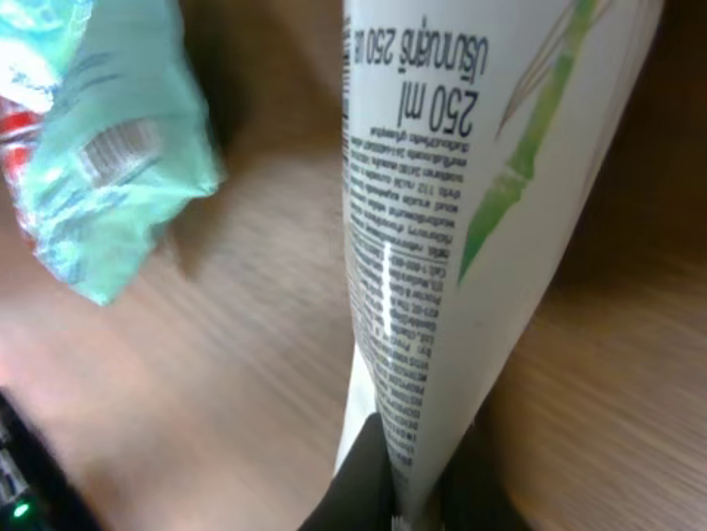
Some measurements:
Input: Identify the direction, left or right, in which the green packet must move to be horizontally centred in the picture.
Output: Right
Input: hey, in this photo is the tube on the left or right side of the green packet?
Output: Right
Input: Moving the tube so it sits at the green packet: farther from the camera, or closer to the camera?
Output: Farther
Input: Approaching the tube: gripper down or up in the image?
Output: Up
